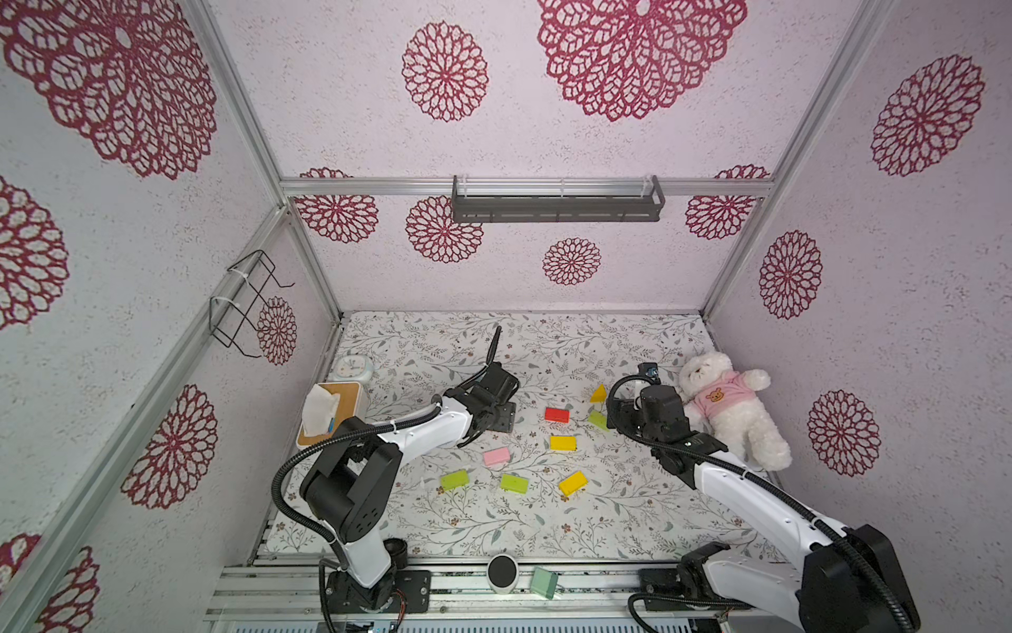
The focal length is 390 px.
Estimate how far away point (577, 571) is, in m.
0.784
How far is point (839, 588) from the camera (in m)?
0.400
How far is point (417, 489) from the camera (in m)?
0.887
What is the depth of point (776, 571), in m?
0.543
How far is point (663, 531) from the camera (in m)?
0.830
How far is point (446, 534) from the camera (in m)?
0.830
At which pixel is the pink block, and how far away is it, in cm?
(496, 456), 92.9 cm
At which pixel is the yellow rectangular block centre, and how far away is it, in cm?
(556, 442), 96.5 cm
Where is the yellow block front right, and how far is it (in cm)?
(575, 482), 89.3 cm
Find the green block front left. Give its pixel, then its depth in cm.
(460, 478), 90.4 cm
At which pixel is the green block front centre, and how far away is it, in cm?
(509, 482), 89.4 cm
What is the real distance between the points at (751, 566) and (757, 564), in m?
0.009
